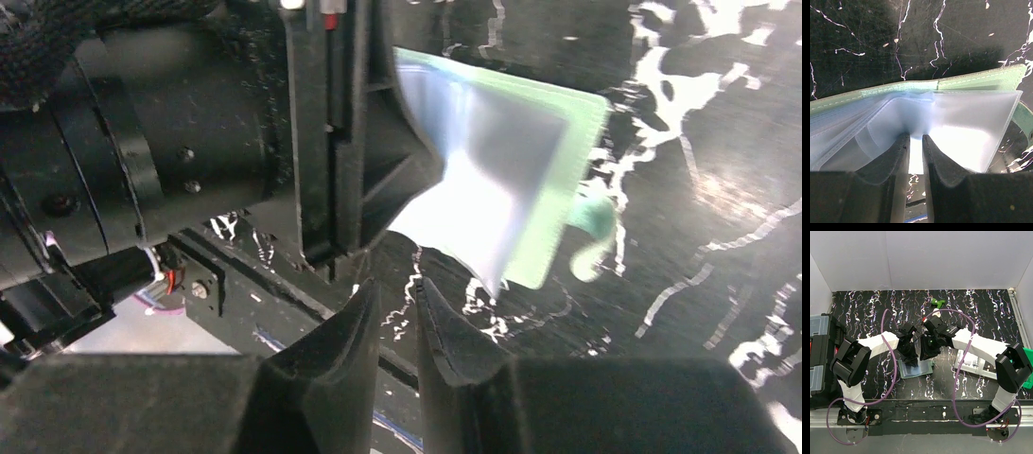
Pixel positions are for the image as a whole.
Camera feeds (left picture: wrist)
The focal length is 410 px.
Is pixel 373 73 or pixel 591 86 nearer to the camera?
pixel 373 73

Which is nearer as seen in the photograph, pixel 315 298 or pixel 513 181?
pixel 513 181

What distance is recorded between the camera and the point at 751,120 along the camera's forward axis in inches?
5.94

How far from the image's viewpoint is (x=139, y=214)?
0.098m

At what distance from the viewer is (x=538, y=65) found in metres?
0.176

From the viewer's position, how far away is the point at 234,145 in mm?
105

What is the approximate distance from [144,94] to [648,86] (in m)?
0.173

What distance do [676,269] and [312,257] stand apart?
16.7cm

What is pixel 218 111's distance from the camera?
10.1cm

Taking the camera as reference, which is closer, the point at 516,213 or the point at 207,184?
the point at 207,184

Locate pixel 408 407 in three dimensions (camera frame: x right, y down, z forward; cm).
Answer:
(0.5, 15.1, 35.0)

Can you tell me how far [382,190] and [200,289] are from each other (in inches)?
12.36

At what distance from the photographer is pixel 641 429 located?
0.030 m

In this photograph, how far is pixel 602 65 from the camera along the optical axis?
16.4 cm

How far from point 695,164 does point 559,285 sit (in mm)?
87

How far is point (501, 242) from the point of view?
0.738ft

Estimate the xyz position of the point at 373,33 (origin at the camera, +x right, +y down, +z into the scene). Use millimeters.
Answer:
(-8, -57, 118)
